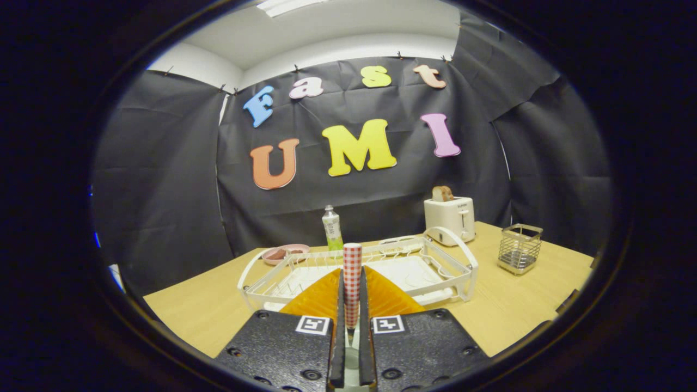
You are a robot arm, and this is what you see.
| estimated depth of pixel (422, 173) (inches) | 32.5 |
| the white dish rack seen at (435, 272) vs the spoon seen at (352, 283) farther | white dish rack |
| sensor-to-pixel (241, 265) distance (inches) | 22.0 |
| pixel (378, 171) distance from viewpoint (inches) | 33.0 |
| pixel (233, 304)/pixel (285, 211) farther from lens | pixel (285, 211) |
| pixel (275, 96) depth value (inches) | 33.3 |
